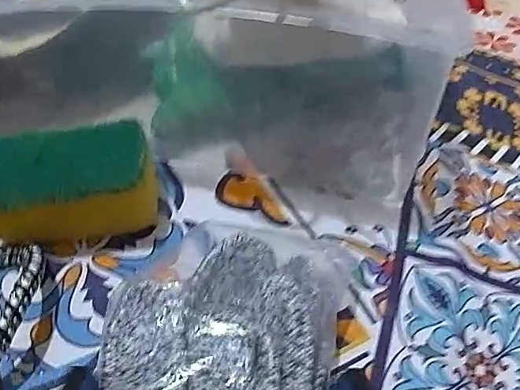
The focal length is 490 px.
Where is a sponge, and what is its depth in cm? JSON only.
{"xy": [75, 184], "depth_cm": 15.0}
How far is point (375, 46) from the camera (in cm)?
11.9
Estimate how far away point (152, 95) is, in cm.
16.1
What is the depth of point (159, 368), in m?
0.12
